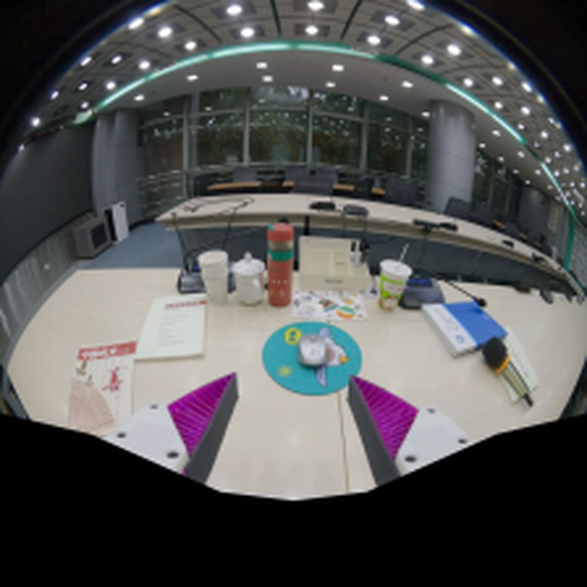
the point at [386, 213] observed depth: 181 cm.
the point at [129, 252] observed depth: 280 cm.
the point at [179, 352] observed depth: 46 cm.
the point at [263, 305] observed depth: 65 cm.
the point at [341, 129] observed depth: 411 cm.
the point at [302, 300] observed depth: 68 cm.
